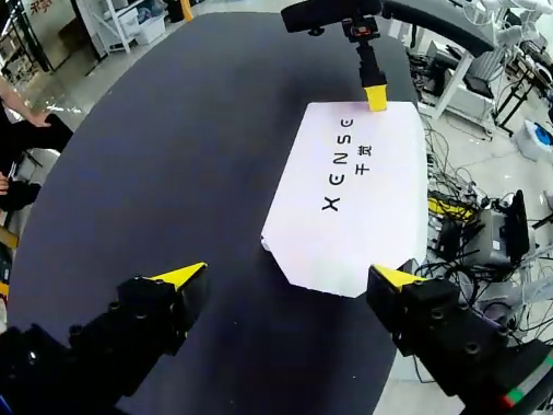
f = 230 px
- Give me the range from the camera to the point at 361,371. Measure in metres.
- around 0.194 metres
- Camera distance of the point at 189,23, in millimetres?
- around 530 millimetres
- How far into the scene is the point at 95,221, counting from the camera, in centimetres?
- around 27.4 centimetres
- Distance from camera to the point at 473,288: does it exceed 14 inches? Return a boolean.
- true
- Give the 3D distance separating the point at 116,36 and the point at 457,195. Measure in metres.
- around 3.740 metres
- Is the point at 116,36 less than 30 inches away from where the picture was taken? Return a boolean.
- false
